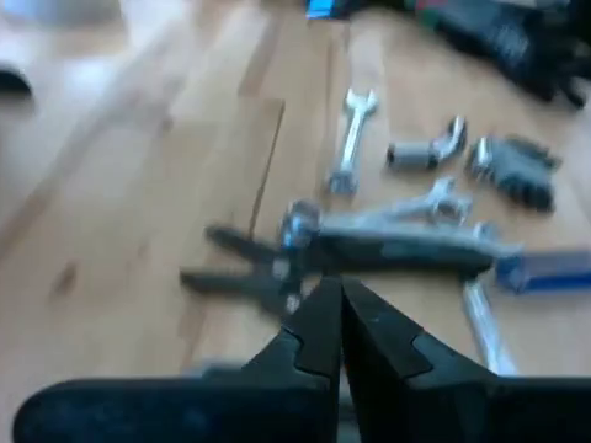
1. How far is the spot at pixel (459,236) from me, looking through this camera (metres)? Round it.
roughly 0.23 m
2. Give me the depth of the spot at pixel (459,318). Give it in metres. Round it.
roughly 0.20 m
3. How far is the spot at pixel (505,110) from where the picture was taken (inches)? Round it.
roughly 15 in
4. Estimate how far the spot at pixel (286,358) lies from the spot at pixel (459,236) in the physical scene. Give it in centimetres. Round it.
roughly 19 cm
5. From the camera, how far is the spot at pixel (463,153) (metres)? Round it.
roughly 0.31 m
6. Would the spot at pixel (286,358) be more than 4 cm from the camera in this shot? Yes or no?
yes
